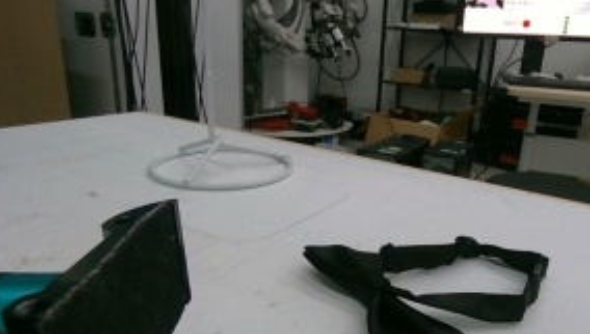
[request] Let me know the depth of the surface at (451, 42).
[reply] About 312.1 centimeters
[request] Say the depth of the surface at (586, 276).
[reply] About 25.3 centimeters
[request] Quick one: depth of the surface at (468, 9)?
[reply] About 161.7 centimeters
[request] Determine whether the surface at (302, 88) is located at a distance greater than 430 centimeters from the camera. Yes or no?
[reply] No
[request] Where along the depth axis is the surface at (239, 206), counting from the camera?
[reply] About 36.4 centimeters
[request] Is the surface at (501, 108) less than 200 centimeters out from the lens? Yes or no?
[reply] No
